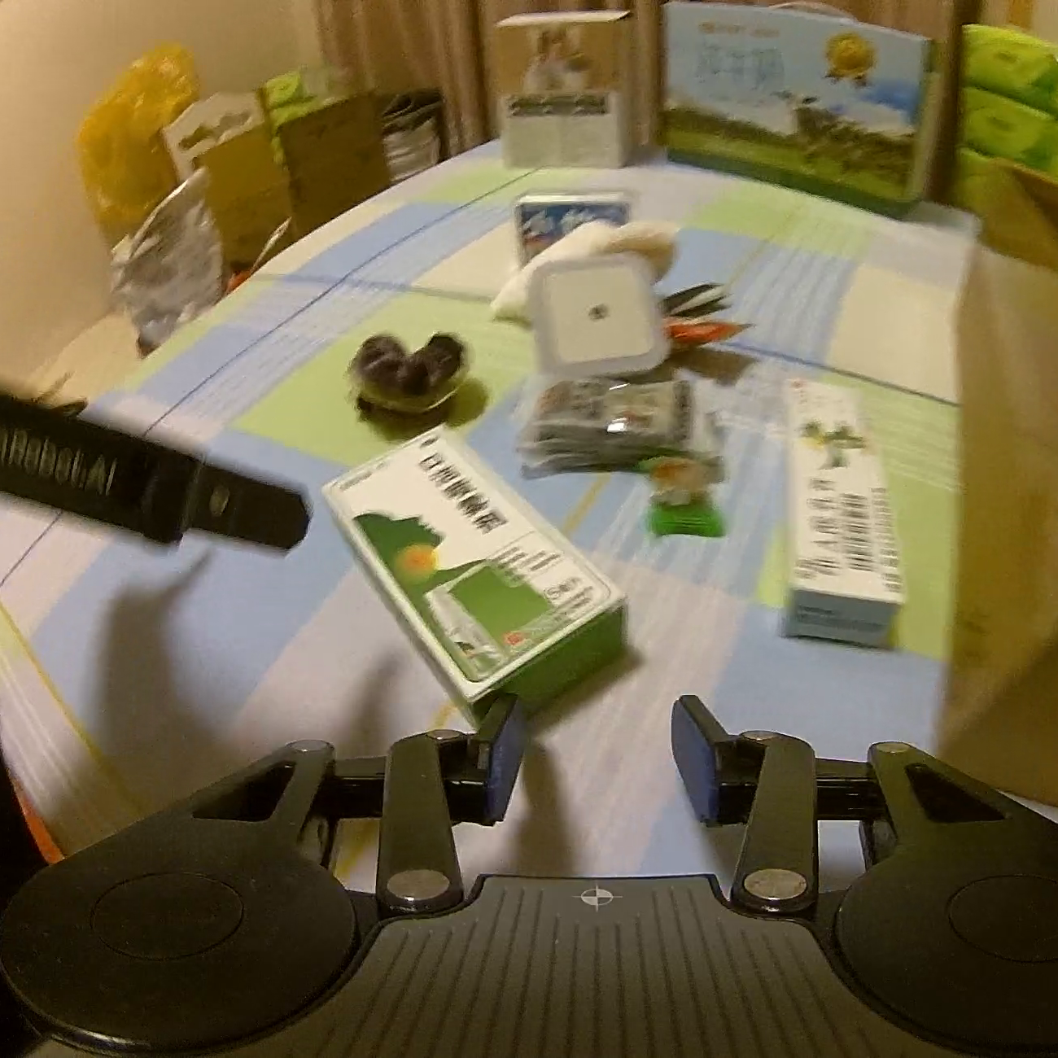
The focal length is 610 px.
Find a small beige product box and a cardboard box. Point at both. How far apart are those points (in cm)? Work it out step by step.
Small beige product box: pixel (843, 578), depth ~ 18.6 cm
Cardboard box: pixel (496, 596), depth ~ 18.0 cm
Gap in the image plane ~ 10.9 cm
Depth gap = 18.6 - 18.0 = 0.6 cm
Total distance = sqrt(gap in the image plane**2 + depth gap**2) = sqrt(10.9**2 + 0.6**2) = 10.9 cm
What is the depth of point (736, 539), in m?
0.234
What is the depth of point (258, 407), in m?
0.314
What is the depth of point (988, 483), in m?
0.196
